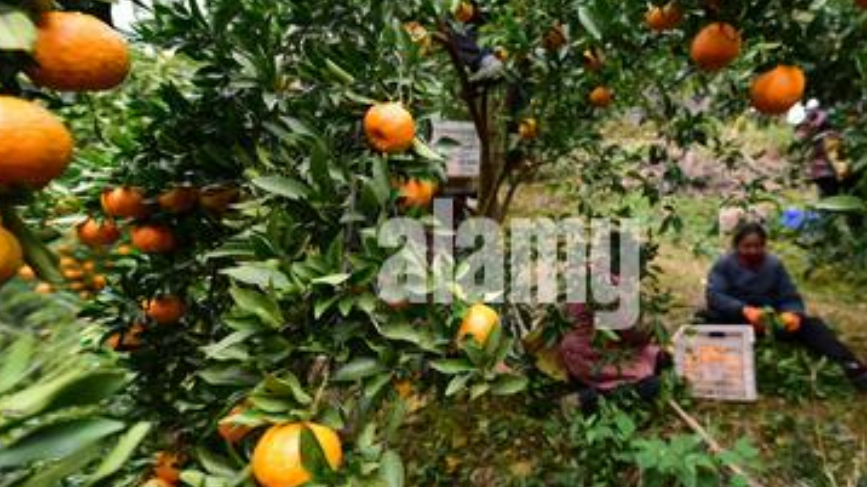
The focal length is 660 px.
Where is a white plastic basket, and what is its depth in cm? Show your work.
Position in the image: (718, 359)
Edge pixels: (676, 333), (756, 388)
Size in pixels = √((756 - 676)² + (388 - 333)²) = 97 px
Actual size ≈ 44.7 cm
Distance from the camera = focal length · actual size / size in pixels = 660 · 44.7 / 97 = 304.1 cm
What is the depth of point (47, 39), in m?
1.07
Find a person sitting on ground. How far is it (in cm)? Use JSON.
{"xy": [778, 291], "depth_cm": 359.0}
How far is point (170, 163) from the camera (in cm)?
173.7
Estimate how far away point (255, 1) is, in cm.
157.1
